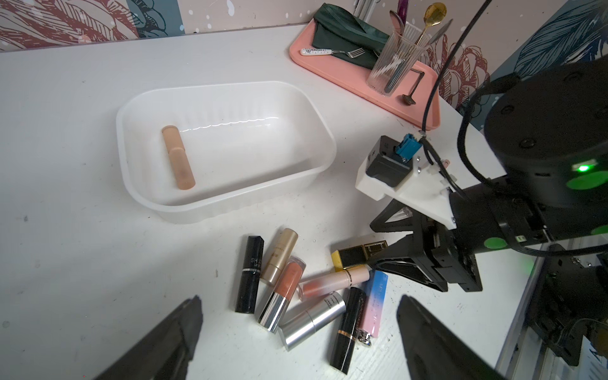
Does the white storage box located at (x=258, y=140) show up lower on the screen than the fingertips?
no

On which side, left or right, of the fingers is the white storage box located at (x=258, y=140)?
left

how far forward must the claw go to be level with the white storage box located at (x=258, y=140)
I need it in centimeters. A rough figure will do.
28 centimeters

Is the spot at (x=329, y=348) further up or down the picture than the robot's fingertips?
down

